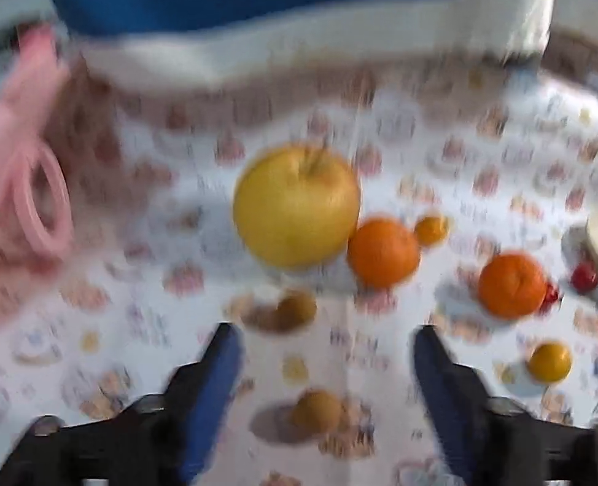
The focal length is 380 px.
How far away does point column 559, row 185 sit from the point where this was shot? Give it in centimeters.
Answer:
~35.1 centimeters.
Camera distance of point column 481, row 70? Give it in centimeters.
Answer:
~28.6 centimeters.
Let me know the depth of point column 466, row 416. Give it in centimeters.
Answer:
~7.1 centimeters.
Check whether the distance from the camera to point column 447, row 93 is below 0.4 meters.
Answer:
Yes.
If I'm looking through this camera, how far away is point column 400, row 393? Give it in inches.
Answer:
~7.7 inches.
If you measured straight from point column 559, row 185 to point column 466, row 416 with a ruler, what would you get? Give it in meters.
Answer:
~0.394 meters.
